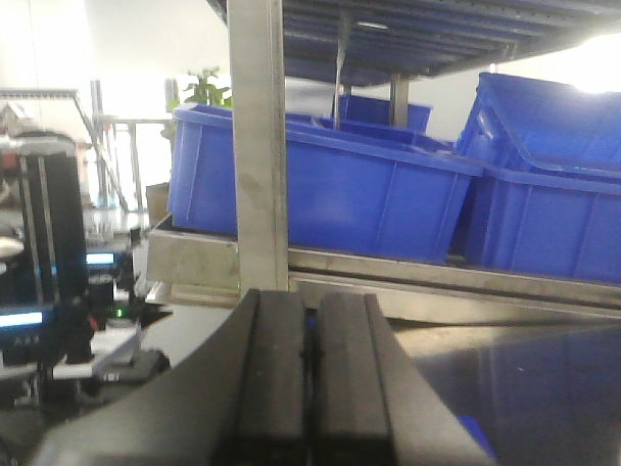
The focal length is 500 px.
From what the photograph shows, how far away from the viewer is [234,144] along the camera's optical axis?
61.1 cm

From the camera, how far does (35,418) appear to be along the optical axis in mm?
1432

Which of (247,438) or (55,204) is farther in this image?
(55,204)

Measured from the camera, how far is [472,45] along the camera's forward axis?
1607 millimetres

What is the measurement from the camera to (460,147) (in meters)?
0.93

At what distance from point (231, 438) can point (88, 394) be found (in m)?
1.67

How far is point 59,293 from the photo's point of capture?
4.225ft

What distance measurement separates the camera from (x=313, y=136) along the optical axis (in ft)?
2.28

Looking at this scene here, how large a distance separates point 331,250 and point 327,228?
0.05 metres

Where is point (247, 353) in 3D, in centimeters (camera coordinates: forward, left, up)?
(8.9, 1.1, -2.1)

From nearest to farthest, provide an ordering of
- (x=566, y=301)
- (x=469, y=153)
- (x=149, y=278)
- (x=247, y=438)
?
1. (x=247, y=438)
2. (x=149, y=278)
3. (x=566, y=301)
4. (x=469, y=153)

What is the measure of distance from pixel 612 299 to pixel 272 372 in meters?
0.81

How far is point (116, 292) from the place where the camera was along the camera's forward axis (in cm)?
127.1

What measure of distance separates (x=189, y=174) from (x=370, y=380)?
654 millimetres

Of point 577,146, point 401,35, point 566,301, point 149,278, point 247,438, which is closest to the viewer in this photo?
point 247,438

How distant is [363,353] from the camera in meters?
0.09

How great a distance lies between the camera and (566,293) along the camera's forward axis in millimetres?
751

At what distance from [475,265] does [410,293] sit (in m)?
0.16

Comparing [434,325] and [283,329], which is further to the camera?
[434,325]

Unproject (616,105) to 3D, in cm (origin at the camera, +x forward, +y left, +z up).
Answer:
(102.2, -60.9, 25.5)

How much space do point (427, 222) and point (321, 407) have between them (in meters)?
0.73

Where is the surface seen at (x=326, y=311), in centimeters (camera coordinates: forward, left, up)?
(10.5, -0.3, -1.6)

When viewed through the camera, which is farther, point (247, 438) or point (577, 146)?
point (577, 146)
